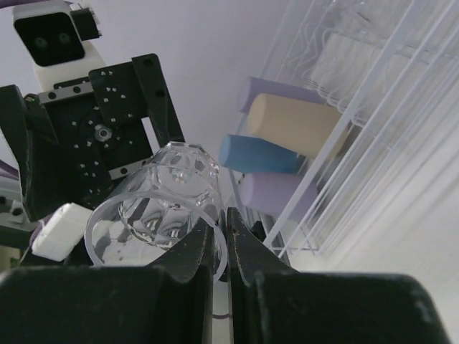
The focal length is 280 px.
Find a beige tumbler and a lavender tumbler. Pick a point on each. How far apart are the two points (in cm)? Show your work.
Beige tumbler: at (298, 125), depth ≈ 39.0 cm
Lavender tumbler: at (267, 193), depth ≈ 42.3 cm
Difference in the image plane ≈ 10.4 cm
Depth difference = 42.3 - 39.0 = 3.3 cm
Distance = sqrt(difference in the image plane^2 + depth difference^2) = sqrt(10.4^2 + 3.3^2) = 10.9 cm
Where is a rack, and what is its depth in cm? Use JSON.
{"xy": [380, 59], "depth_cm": 25.0}
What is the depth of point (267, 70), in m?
0.549
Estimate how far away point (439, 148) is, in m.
0.295
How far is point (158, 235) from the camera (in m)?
0.150
